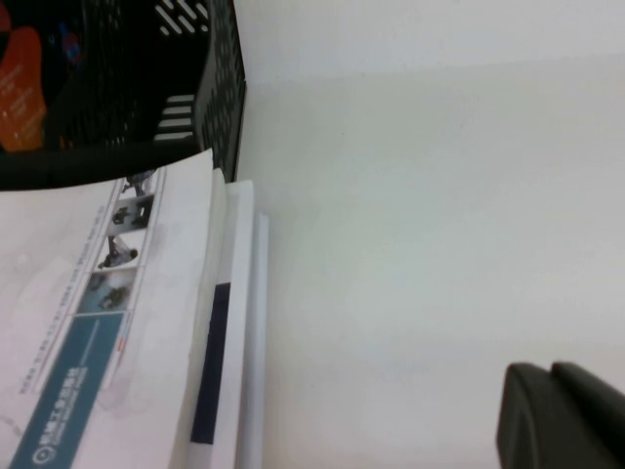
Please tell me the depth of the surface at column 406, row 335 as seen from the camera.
Looks like 31.5 centimetres.

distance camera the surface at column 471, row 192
About 40.9 centimetres.

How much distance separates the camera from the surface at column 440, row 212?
39.5 centimetres or so.

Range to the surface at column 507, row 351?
Roughly 30.6 centimetres from the viewpoint.

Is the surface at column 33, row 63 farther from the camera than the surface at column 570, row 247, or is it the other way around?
The surface at column 33, row 63 lies farther out.

